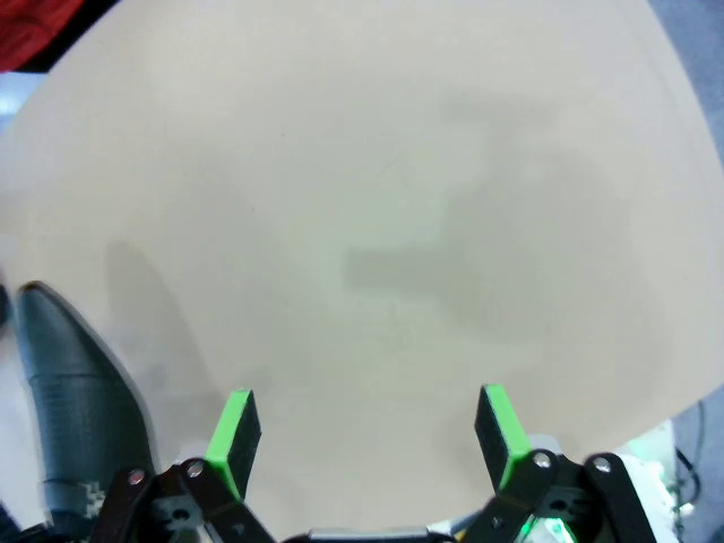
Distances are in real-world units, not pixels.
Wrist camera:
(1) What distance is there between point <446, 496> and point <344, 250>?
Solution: approximately 9.5 inches
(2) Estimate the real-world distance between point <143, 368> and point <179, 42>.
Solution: approximately 11.8 inches
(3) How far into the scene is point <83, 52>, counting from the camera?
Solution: approximately 11.5 inches
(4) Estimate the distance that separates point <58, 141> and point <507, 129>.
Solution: approximately 16.3 inches
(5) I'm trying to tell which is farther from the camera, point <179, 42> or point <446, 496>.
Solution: point <446, 496>
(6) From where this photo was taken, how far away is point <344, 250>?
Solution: approximately 11.9 inches
